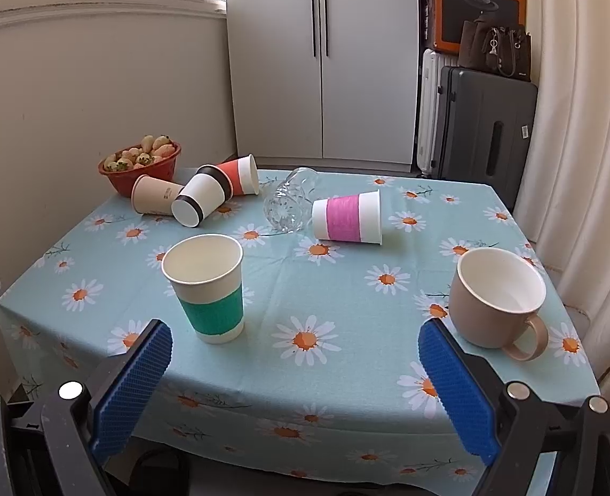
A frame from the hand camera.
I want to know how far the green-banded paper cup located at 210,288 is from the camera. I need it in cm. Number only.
26.5
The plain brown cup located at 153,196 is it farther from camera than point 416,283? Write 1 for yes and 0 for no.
1
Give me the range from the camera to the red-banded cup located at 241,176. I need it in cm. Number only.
54.8
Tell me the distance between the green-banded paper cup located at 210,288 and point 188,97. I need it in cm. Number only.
134.0
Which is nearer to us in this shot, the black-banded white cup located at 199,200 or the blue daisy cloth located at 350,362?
blue daisy cloth
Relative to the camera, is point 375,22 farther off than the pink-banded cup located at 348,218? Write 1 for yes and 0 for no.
1
